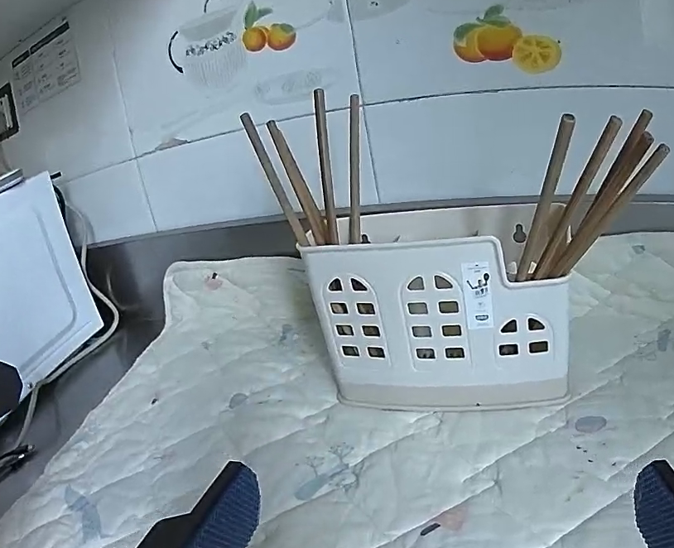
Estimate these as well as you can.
Work out how far point (410, 47) is from the camera's viewpoint. Give it in inches. Answer: About 18.1 inches from the camera.
What's the range from the camera to point (35, 181)? Give it in inches. Answer: About 23.2 inches.
Point (120, 54) to point (269, 340), how far? Give it in inches. Answer: Around 16.7 inches, point to point.
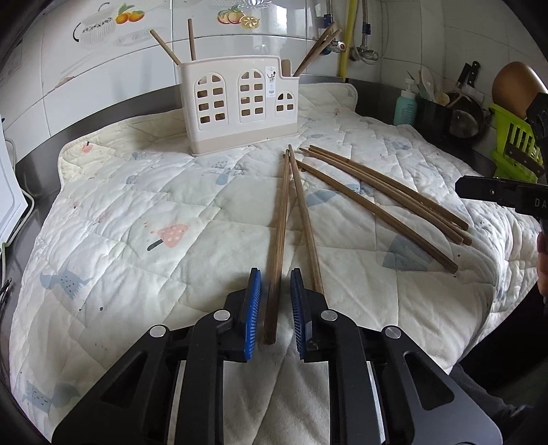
Work out how far point (256, 257) is from the camera's viewpoint. Give it in inches. Answer: About 5.6 inches from the camera.
What's the range from the camera to point (324, 111)? Give it in inches. Answer: About 19.7 inches.
Point (140, 279) to point (191, 91), how far? Give it in inches. Answer: Around 9.5 inches, point to point.
